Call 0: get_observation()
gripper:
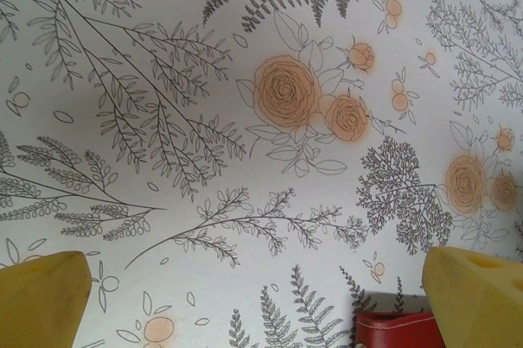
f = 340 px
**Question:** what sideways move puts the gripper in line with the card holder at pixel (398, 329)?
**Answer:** right: 7.7 cm

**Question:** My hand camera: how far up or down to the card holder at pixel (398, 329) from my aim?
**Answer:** down: 9.6 cm

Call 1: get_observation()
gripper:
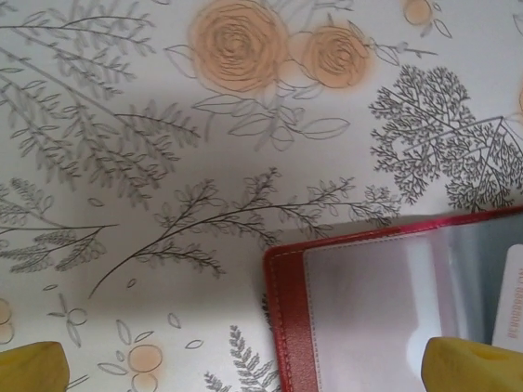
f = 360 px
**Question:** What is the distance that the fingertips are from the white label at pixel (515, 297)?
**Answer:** 10.9 cm

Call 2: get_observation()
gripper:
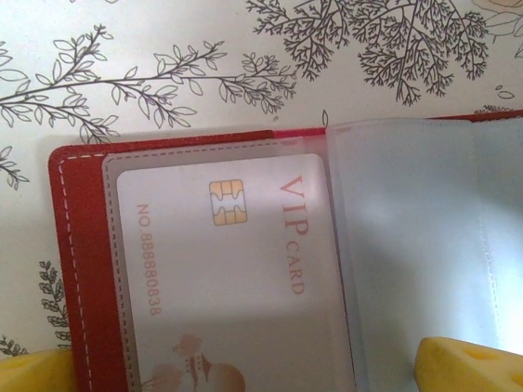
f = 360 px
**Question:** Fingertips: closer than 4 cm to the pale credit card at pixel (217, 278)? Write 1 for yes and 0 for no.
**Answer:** 1

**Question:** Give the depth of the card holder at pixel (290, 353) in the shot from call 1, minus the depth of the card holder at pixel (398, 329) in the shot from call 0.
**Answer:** -3.4 cm

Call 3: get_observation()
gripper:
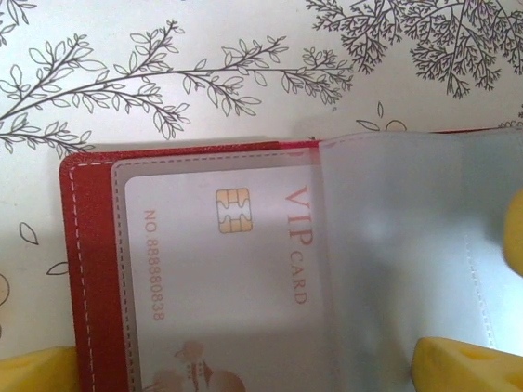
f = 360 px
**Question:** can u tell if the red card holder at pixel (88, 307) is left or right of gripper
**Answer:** left

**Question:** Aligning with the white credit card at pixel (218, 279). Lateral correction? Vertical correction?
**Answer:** left: 0.7 cm; up: 1.9 cm

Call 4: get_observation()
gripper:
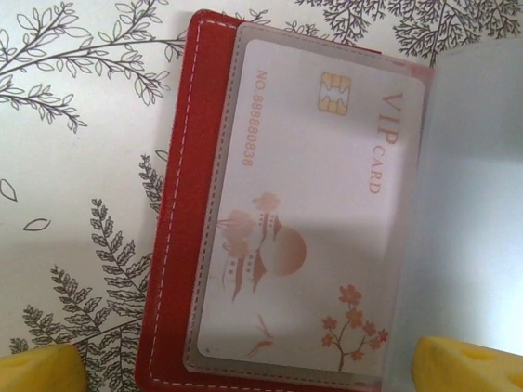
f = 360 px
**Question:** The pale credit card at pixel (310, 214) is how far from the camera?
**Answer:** 9.8 cm

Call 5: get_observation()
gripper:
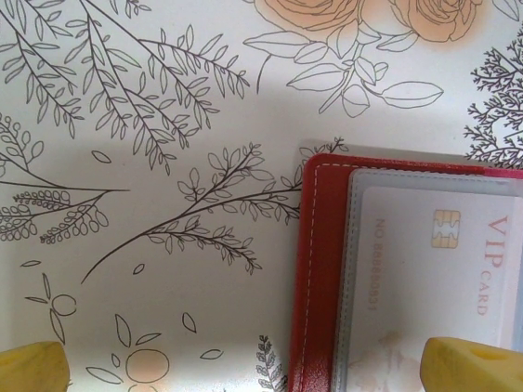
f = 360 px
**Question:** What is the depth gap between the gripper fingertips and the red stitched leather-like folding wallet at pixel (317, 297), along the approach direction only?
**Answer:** 1.8 cm

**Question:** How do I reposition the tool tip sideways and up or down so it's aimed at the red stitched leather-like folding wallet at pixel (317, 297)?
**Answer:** right: 2.2 cm; up: 0.5 cm

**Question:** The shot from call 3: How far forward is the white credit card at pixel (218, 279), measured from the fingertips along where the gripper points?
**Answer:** 0.7 cm

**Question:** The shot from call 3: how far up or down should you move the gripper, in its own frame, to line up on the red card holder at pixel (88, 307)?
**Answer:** up: 1.5 cm

